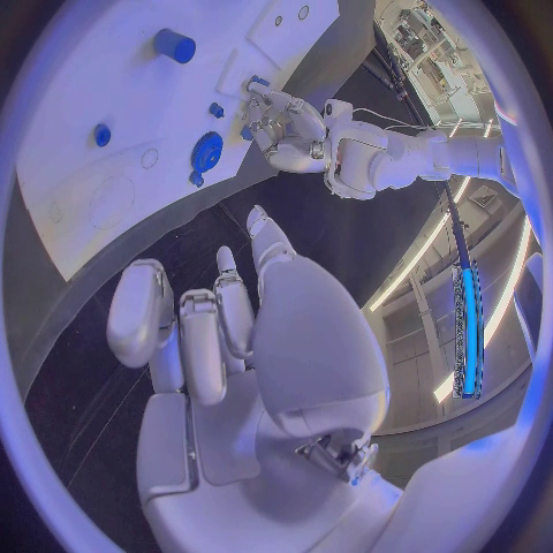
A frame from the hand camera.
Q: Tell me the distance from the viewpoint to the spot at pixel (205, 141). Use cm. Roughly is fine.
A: 19
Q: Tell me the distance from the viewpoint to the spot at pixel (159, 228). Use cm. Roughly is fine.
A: 25
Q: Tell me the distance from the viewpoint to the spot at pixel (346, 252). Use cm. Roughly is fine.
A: 105
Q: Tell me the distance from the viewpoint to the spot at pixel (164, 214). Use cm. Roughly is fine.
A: 23
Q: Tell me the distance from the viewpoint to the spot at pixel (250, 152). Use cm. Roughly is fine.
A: 35
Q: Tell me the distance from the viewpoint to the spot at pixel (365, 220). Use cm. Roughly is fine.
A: 95
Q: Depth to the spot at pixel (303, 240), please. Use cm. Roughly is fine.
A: 106
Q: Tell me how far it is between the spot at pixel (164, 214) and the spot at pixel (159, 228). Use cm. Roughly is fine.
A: 3
